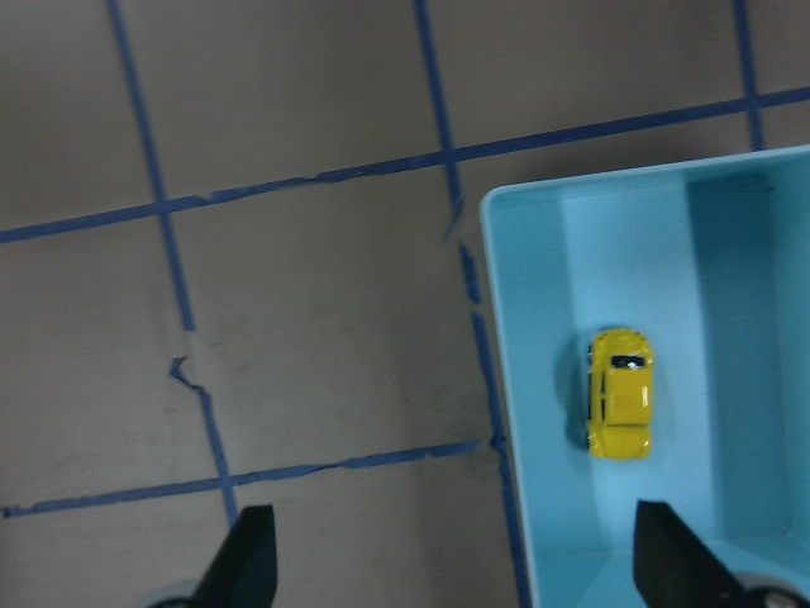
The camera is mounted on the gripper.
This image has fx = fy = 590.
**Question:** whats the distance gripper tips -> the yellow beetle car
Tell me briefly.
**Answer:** Around 32.0 cm, I'd say.

